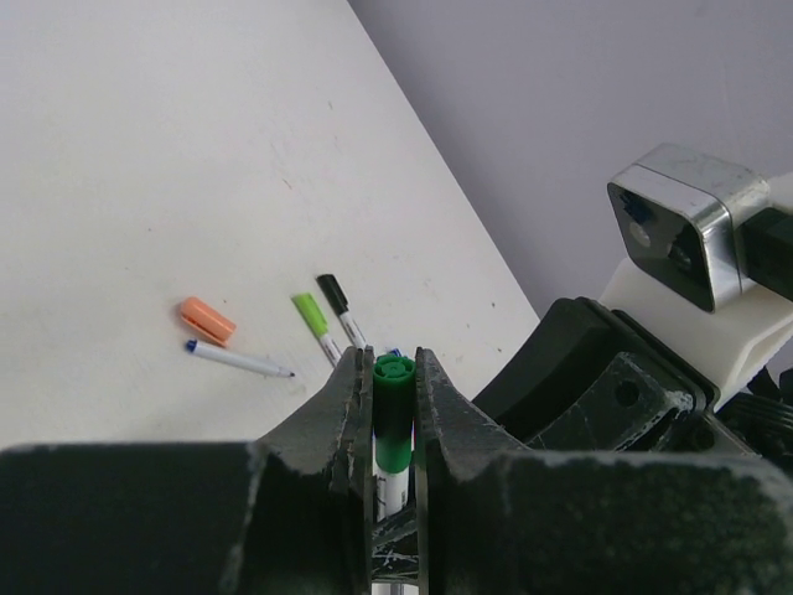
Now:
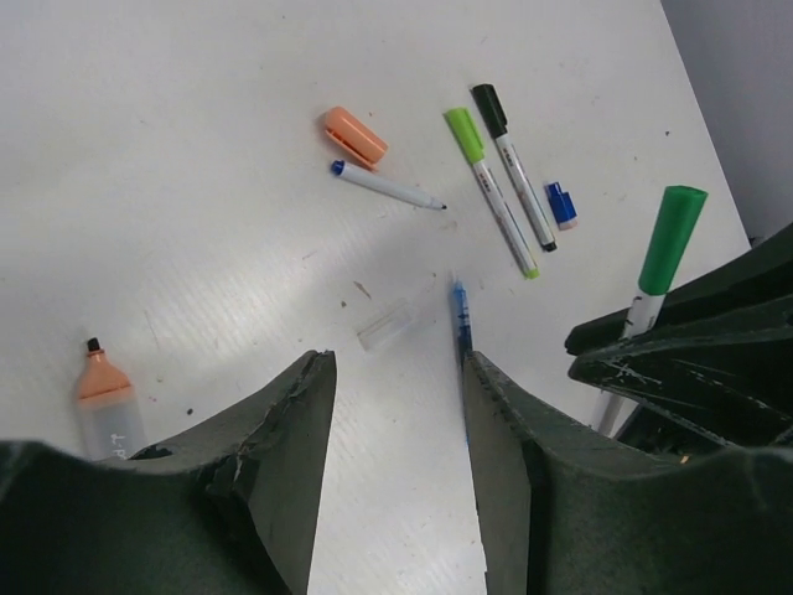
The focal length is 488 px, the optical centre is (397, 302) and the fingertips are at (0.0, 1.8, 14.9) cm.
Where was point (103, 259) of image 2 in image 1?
out of view
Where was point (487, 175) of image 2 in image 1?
[331, 346]
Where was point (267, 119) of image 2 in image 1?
[125, 309]
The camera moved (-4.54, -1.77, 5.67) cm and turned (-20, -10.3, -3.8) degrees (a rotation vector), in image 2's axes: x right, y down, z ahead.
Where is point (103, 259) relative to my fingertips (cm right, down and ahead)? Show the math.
Match in image 1: out of view, so can't triangulate
Depth by eye ≈ 23.6 cm
Right of the camera ≈ -14.4 cm
Down from the camera ≈ -2.1 cm
From the fingertips = (right, down, depth) - fingertips = (-14.4, -2.1, 23.6) - (0.0, 1.8, 14.9) = (-14.4, -3.9, 8.7) cm
Would closing now pinch that exact spot? no
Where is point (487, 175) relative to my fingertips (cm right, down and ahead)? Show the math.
Match in image 1: (331, 346)
Lens distortion: small
With the camera's turn undone = (331, 346) rotated by (20, 10.3, 3.8) degrees = (422, 171)
Parallax in x = 422 - 487 = -65 px
Pixels from centre = 422 - 397 = 25 px
Depth = (focal length × move right - pixels from centre × move ahead) / parallax = (488 × (-4.54) - 25 × 5.67) / (-65) = (-2215.52 - 141.75) / (-65) = -2357.27 / (-65) = 36.3 cm
Right of the camera = (x - centre x) × depth / focal length = (487 - 397) × 36.3 / 488 = 6.7 cm
Down from the camera = (y - centre y) × depth / focal length = (175 - 302) × 36.3 / 488 = -9.4 cm
From the fingertips = (right, down, depth) - fingertips = (6.7, -9.4, 36.3) - (0.0, 1.8, 14.9) = (6.7, -11.2, 21.4) cm
Would closing now pinch that exact spot? no
